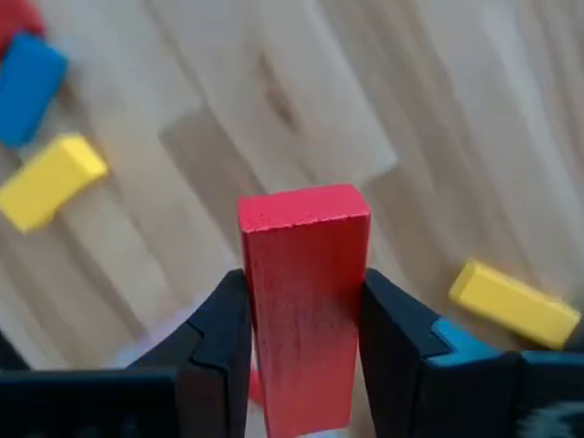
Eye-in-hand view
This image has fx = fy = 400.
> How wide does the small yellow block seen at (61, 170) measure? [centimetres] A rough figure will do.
3 cm.
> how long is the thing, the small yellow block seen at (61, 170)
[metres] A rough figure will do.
0.07 m.
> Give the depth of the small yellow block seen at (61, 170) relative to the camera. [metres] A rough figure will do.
0.24 m.
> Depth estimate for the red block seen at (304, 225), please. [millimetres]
86 mm.
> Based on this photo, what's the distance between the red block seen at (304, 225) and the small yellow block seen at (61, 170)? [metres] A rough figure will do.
0.20 m.
